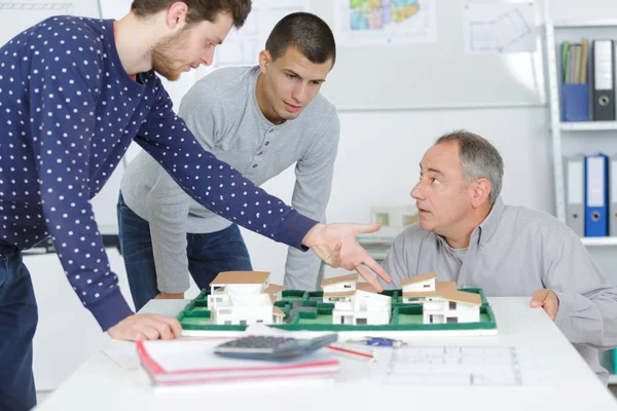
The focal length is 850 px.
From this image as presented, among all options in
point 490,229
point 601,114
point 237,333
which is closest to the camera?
point 237,333

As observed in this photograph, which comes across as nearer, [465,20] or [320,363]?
[320,363]

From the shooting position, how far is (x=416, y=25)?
3471mm

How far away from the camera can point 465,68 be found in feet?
11.4

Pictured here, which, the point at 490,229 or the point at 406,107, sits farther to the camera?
the point at 406,107

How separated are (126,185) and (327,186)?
1.95ft

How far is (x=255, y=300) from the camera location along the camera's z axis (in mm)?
1523

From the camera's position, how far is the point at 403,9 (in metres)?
3.47

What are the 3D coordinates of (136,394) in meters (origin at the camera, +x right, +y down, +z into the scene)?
(-0.24, 0.27, 1.19)

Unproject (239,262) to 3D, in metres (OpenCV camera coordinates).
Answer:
(-0.22, 0.18, 2.63)

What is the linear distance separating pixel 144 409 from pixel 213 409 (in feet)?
0.31

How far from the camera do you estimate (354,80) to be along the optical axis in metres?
3.51

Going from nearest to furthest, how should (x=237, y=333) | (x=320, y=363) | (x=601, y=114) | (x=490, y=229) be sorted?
(x=320, y=363) → (x=237, y=333) → (x=490, y=229) → (x=601, y=114)

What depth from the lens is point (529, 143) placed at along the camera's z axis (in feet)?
11.5

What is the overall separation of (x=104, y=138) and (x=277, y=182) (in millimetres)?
2053

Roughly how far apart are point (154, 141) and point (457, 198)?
84cm

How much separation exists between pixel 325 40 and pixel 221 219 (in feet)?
2.14

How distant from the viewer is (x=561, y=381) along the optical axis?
3.97 feet

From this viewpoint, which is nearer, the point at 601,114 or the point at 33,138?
the point at 33,138

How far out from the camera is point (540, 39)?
11.4 ft

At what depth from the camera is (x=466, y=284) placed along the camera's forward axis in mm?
2133

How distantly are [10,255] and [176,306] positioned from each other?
0.34 m

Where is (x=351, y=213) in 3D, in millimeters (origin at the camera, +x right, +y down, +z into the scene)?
(180, 33, 3588)
